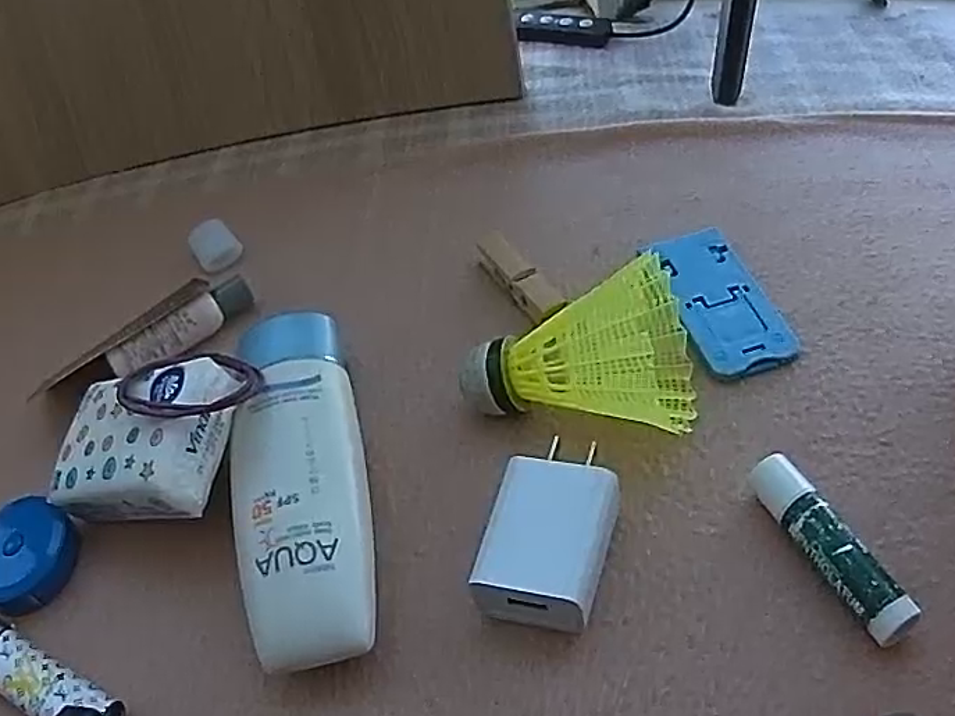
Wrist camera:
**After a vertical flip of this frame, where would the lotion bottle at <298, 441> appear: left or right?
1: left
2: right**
1: left

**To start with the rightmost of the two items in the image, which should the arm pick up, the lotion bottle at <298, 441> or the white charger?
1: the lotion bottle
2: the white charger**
2: the white charger

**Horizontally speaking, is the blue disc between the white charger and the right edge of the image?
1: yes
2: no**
2: no

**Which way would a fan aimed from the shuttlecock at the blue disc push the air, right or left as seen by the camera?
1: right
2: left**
2: left

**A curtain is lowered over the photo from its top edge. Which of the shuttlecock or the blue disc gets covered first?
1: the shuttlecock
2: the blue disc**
1: the shuttlecock

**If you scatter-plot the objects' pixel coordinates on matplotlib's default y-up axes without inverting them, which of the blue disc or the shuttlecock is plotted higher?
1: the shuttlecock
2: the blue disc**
2: the blue disc

